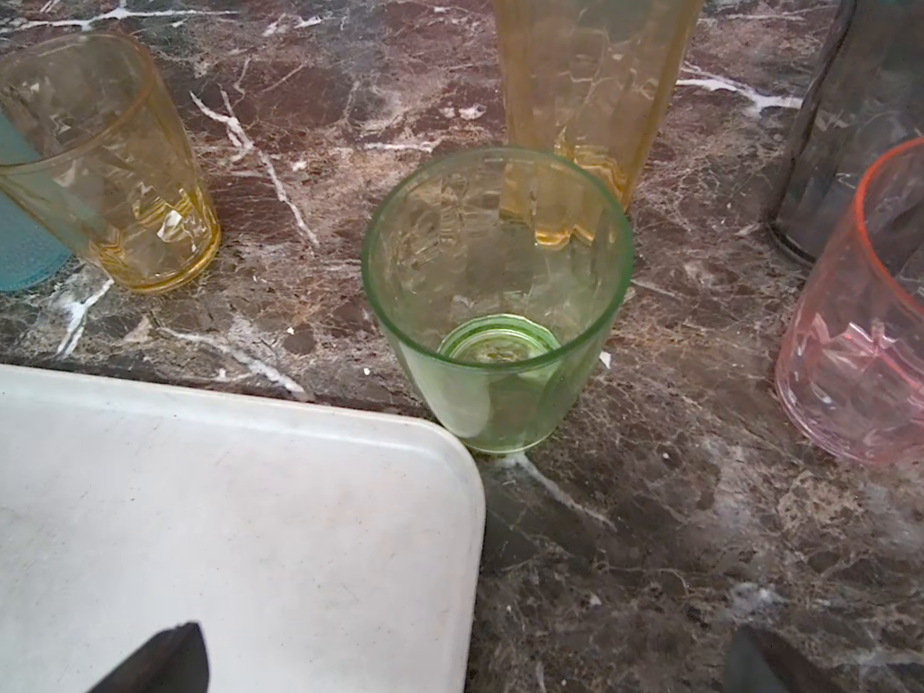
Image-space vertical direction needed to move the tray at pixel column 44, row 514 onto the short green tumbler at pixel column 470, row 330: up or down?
Up.
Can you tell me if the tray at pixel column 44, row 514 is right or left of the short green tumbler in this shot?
Left.
